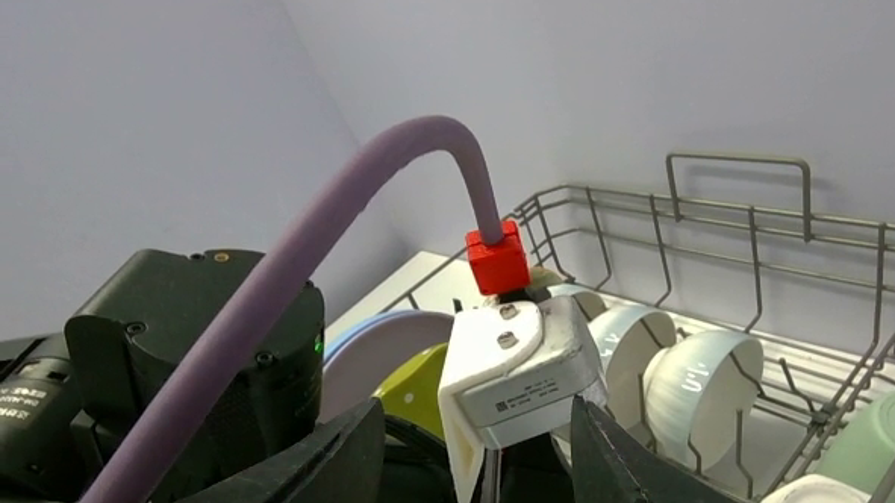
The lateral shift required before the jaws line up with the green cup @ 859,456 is 22.2 cm to the right.
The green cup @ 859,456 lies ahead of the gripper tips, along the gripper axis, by 9.3 cm.
